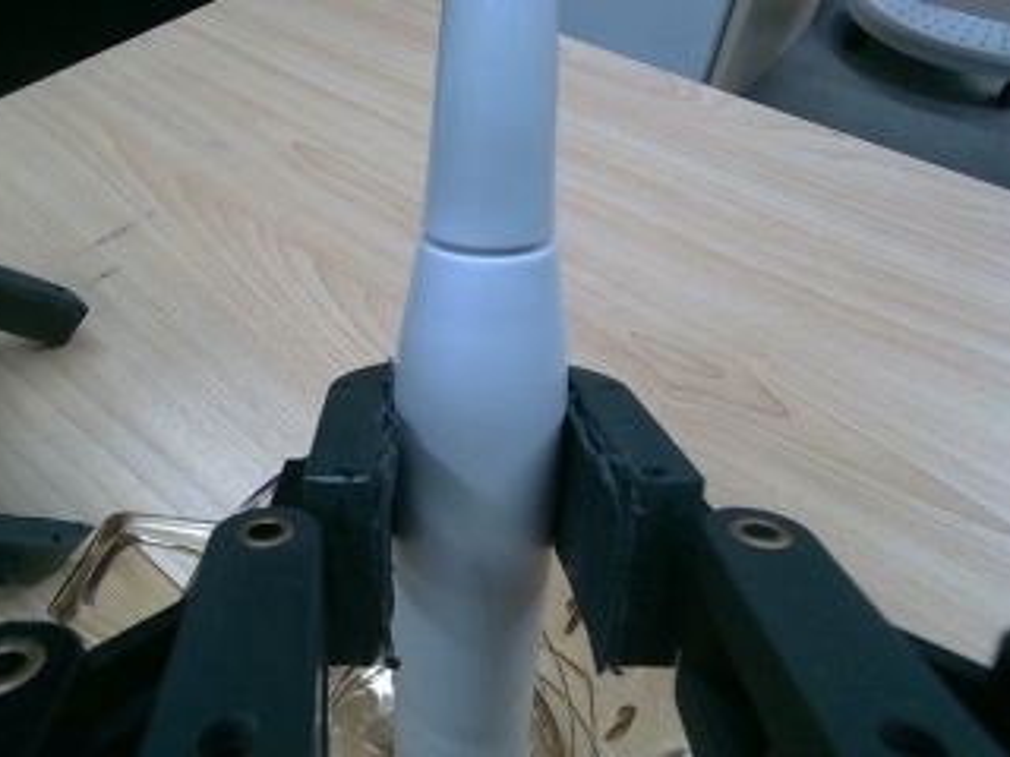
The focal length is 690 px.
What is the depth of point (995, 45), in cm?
135.2
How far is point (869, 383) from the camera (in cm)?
24.7
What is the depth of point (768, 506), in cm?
21.8
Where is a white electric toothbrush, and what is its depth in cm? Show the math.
Pixel: (478, 386)
Edge pixels: (396, 378), (566, 378)
Apparent size = 566 - 396 = 170 px
Actual size: about 2.2 cm
Depth = focal length * actual size / apparent size = 690 * 2.2 / 170 = 8.9 cm
